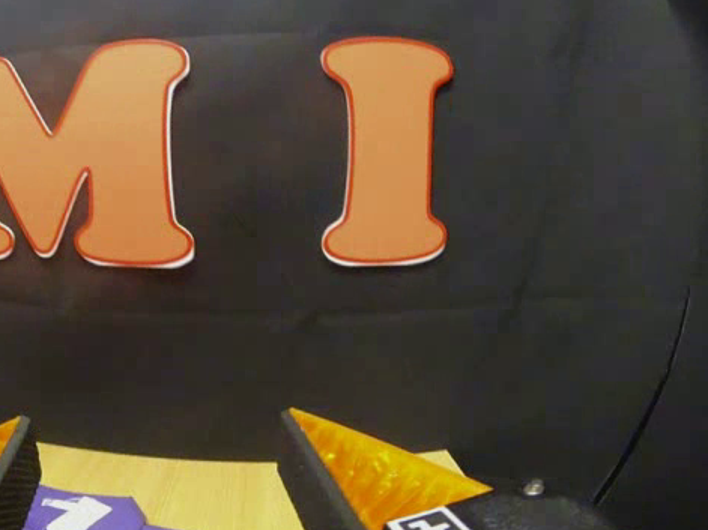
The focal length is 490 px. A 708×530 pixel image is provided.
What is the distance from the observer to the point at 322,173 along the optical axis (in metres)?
0.55

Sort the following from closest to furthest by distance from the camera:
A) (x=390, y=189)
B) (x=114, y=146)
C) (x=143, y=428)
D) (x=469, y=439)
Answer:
(x=114, y=146) → (x=390, y=189) → (x=143, y=428) → (x=469, y=439)

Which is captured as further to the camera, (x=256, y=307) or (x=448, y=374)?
(x=448, y=374)

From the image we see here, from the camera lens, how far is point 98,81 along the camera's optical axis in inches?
18.20

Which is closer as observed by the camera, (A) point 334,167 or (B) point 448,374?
(A) point 334,167

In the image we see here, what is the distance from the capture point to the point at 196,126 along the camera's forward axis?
504mm

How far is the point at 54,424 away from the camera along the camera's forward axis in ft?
2.04

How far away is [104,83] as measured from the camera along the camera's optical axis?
46.4 cm

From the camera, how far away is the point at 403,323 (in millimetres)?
641

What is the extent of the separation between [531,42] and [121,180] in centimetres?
58.1

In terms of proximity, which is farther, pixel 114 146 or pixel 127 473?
pixel 127 473

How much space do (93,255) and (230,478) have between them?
16.88 inches

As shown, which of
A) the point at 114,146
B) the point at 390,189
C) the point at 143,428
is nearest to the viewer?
the point at 114,146

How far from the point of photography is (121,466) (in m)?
0.63

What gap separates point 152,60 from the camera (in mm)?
472

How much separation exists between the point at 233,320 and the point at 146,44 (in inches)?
15.79

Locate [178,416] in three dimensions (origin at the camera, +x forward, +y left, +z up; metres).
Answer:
(0.645, 0.237, -0.259)

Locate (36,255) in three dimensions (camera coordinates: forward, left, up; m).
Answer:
(0.507, 0.392, 0.006)

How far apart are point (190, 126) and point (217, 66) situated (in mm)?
87

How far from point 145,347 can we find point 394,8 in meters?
0.59

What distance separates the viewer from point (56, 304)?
53.8cm

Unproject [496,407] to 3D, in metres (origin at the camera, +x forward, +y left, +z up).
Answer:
(0.729, -0.250, -0.252)

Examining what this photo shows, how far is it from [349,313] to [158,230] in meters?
0.27
